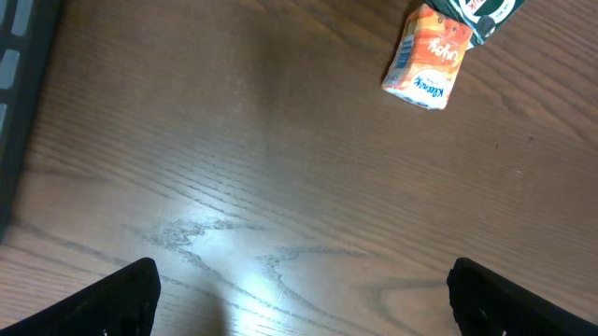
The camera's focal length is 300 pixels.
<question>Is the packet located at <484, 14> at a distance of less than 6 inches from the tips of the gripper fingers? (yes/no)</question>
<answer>No</answer>
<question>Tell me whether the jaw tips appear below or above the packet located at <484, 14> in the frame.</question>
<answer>In the frame, the jaw tips are below the packet located at <484, 14>.</answer>
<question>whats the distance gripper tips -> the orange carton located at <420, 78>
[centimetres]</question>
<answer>Distance is 22 centimetres.</answer>
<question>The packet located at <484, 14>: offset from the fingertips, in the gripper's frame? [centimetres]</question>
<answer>Shift 16 centimetres to the right, 8 centimetres up and 22 centimetres forward.</answer>
